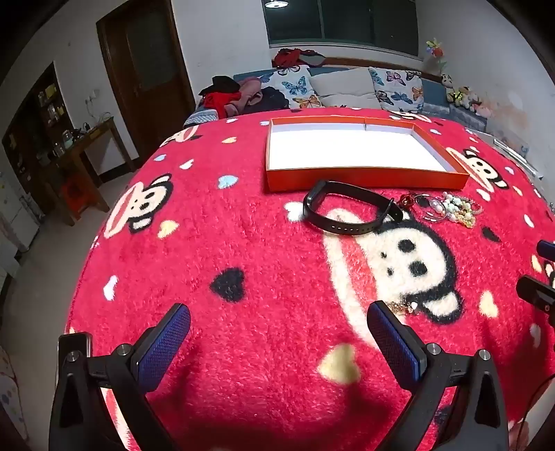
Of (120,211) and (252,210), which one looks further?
(120,211)

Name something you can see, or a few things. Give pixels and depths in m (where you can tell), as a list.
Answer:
- wooden side table (85, 143)
- dark door (146, 59)
- black watch band (350, 208)
- small gold chain (402, 307)
- empty orange box (364, 179): 0.231 m

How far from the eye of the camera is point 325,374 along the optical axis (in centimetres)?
12.2

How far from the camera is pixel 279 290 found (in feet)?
0.554

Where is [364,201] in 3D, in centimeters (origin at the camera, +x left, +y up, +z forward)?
(-9.7, 4.5, 22.4)

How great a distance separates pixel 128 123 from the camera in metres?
1.642

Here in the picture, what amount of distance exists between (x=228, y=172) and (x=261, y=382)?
271 mm

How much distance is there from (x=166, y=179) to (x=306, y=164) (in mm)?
235

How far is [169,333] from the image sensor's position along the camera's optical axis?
8.3 centimetres

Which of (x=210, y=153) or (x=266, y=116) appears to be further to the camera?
(x=266, y=116)

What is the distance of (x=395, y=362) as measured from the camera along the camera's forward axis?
70 millimetres

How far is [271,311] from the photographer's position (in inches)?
6.21

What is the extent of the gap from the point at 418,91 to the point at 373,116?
179.5 cm

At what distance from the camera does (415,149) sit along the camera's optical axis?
304 millimetres

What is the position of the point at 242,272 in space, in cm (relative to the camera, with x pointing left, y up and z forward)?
(3.2, -2.7, 18.4)

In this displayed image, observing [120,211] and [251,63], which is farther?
[251,63]

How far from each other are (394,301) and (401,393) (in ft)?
0.248

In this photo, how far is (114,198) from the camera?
5.723 feet
